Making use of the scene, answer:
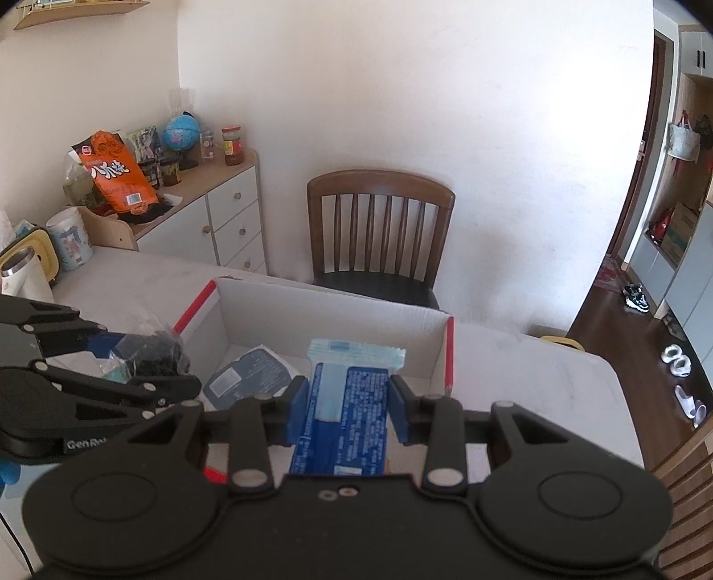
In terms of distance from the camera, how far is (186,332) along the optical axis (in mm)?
324

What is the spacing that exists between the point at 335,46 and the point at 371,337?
0.914 meters

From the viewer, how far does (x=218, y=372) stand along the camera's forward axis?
0.328 m

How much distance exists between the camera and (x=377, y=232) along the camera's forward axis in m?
1.090

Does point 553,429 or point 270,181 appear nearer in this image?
point 553,429

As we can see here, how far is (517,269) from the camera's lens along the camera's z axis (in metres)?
1.074

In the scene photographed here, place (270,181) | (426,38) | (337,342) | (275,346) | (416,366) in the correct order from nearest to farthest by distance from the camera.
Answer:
(337,342), (416,366), (275,346), (426,38), (270,181)

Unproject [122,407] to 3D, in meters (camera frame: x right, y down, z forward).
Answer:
(-0.101, 0.046, 0.118)

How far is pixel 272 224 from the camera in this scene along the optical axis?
4.082ft

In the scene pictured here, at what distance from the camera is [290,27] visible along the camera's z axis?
760 millimetres

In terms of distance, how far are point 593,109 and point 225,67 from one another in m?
1.210

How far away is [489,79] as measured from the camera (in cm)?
72.8

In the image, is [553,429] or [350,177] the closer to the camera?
[553,429]

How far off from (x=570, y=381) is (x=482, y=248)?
756 mm

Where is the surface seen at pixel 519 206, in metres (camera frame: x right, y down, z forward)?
(0.552, -0.318, 0.938)

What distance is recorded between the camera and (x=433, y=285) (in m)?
1.121

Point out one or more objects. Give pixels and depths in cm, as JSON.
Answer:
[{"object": "blue packet", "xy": [346, 411], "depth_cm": 13.3}]

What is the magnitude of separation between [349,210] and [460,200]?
1.192 feet
